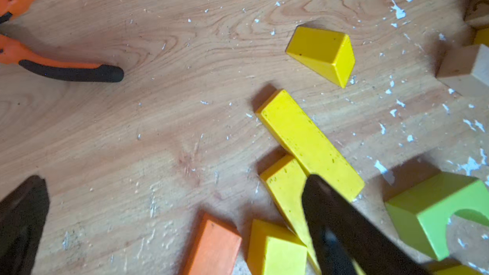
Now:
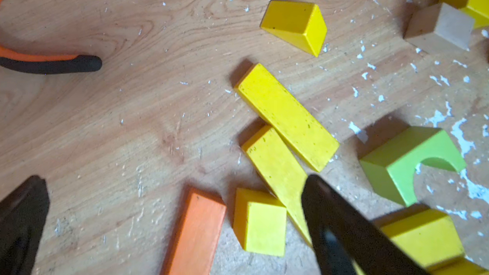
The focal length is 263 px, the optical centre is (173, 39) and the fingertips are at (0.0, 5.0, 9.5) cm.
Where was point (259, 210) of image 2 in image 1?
[277, 247]
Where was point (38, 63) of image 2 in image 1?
[61, 68]
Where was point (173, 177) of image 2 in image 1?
[187, 200]
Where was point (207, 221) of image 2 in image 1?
[221, 252]
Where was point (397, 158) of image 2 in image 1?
[428, 206]
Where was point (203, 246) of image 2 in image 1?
out of view
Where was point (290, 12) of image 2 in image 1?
[318, 39]
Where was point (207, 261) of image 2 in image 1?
out of view
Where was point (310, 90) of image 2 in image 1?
[335, 122]
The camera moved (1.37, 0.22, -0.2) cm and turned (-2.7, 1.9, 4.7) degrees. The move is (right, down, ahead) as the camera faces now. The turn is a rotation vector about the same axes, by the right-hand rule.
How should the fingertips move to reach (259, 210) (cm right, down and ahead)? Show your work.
Match in image 1: (277, 247)
Lens distortion: small
Corrected for the turn = (277, 247) rotated by (2.7, -1.9, -4.7) degrees = (279, 217)
Disparity in x = 279 - 259 = 20 px
Pixels from centre = 279 - 173 = 106 px
Depth = (focal length * move right - pixels from centre * move ahead) / disparity = (263 * 1.37 - 106 * (-0.2)) / 20 = (360.31 - (-21.2)) / 20 = 381.51 / 20 = 19.1 cm
Right of the camera ≈ 6.3 cm
Down from the camera ≈ 11.6 cm
From the fingertips = (right, down, depth) - fingertips = (6.3, 11.6, 19.1) - (0.0, 5.0, 9.5) = (6.3, 6.6, 9.6) cm
Is that point where the fingertips would close? no
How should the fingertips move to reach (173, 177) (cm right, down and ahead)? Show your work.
Match in image 1: (187, 200)
Lens distortion: small
Corrected for the turn = (187, 200) rotated by (2.7, -1.9, -4.7) degrees = (190, 182)
Disparity in x = 190 - 173 = 17 px
Pixels from centre = 190 - 173 = 17 px
Depth = (focal length * move right - pixels from centre * move ahead) / disparity = (263 * 1.37 - 17 * (-0.2)) / 17 = (360.31 - (-3.4)) / 17 = 363.71 / 17 = 21.4 cm
Right of the camera ≈ 0.0 cm
Down from the camera ≈ 10.5 cm
From the fingertips = (right, down, depth) - fingertips = (0.0, 10.5, 21.4) - (0.0, 5.0, 9.5) = (0.0, 5.5, 11.9) cm
Is that point where the fingertips would close? no
